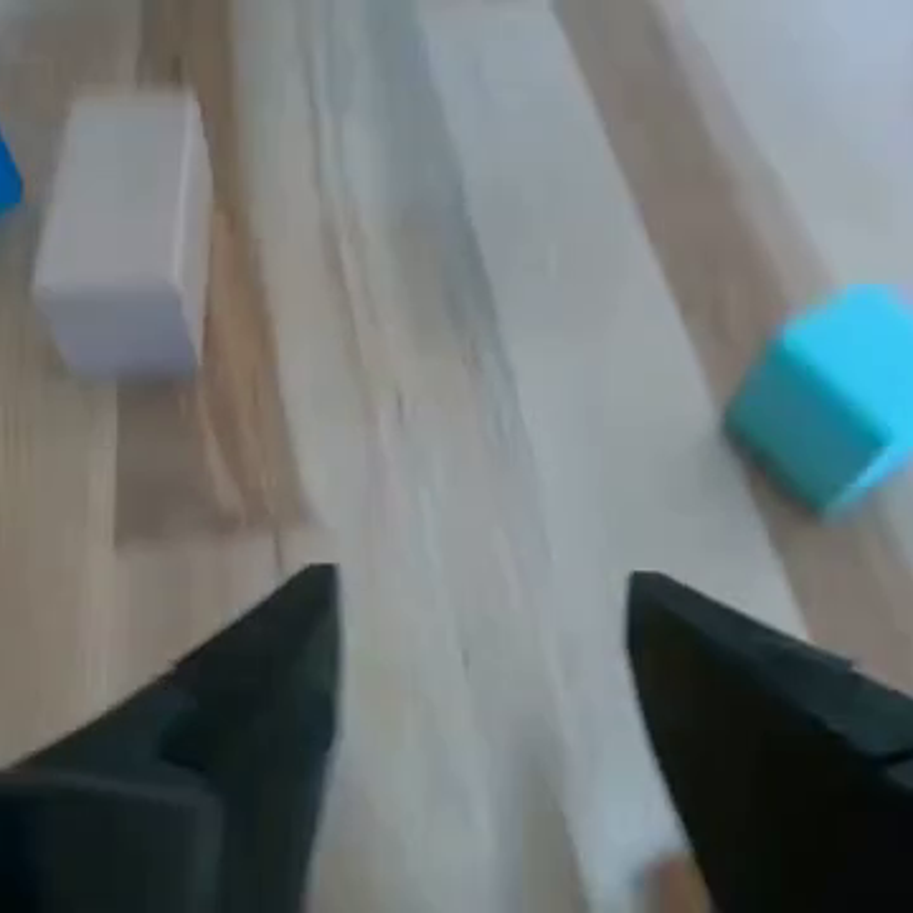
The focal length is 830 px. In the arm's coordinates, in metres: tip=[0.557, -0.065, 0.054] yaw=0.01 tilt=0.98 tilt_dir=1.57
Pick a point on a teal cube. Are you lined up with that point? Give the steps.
Teal cube: at (850, 391)
Spot straight below the gripper: (468, 720)
Gap right in the image ~ 0.071 m
Gap up in the image ~ 0.051 m
Image right, in the arm's axes = (cos(yaw), sin(yaw)) = (cos(0.01), sin(0.01)) = (1.000, 0.010)
Image up, in the arm's axes = (-sin(yaw), cos(yaw)) = (-0.010, 1.000)
Move = gap right * image right + gap up * image up = 0.071 * (1.000, 0.010) + 0.051 * (-0.010, 1.000) = (0.070, 0.052) m
New position = tip + move = (0.557, -0.065) + (0.070, 0.052) = (0.627, -0.013) m
Length of the move = sqrt(0.070**2 + 0.052**2) = 0.087 m
Lined up (within 0.02 m)? 0.087 >= 0.02, so no
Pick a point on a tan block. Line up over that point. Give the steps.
Tan block: at (125, 234)
Spot straight below the gripper: (468, 720)
Gap right in the image ~ -0.070 m
Gap up in the image ~ 0.089 m
Image right, in the arm's axes = (cos(yaw), sin(yaw)) = (cos(0.01), sin(0.01)) = (1.000, 0.010)
Image up, in the arm's axes = (-sin(yaw), cos(yaw)) = (-0.010, 1.000)
Move = gap right * image right + gap up * image up = -0.070 * (1.000, 0.010) + 0.089 * (-0.010, 1.000) = (-0.071, 0.088) m
New position = tip + move = (0.557, -0.065) + (-0.071, 0.088) = (0.486, 0.023) m
Length of the move = sqrt((-0.071)**2 + 0.088**2) = 0.113 m
Lined up before the move (within 0.02 m)? 0.113 >= 0.02, so no
